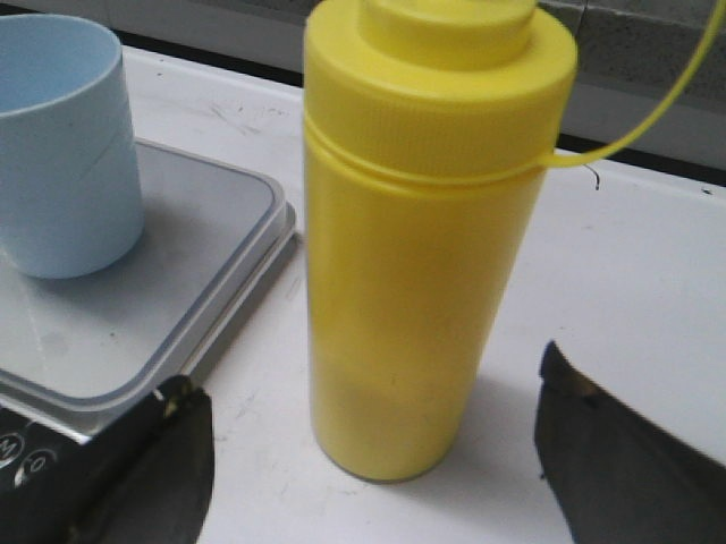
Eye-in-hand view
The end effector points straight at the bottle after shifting 0.01 metres to the right and 0.06 metres up.
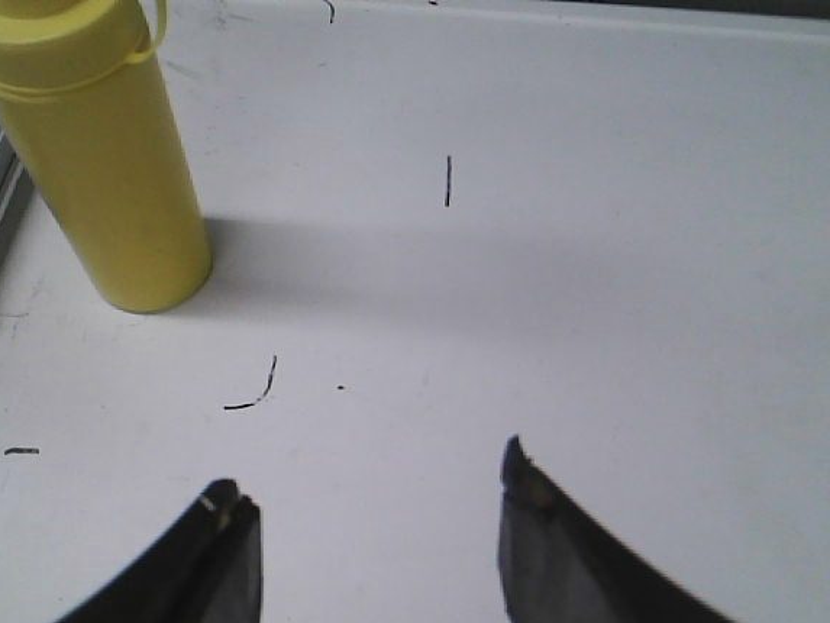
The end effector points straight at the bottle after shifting 0.10 metres to the left and 0.07 metres up.
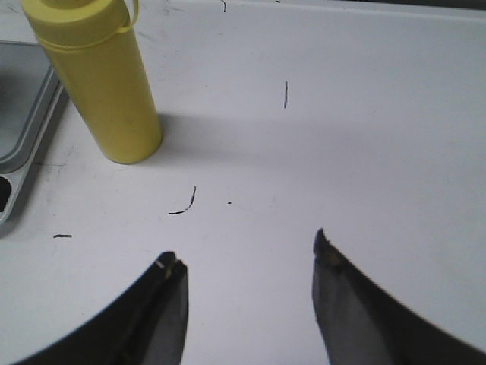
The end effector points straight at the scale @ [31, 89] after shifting 0.20 metres to the left and 0.02 metres up.
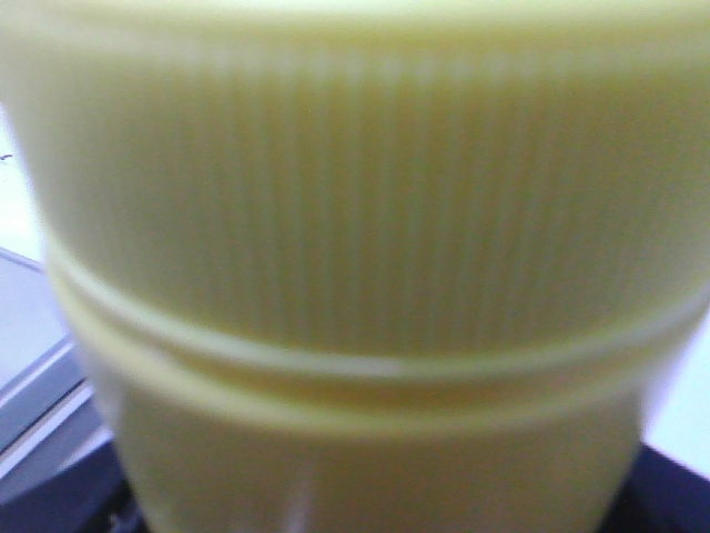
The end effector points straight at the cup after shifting 0.00 metres to the right and 0.02 metres up.
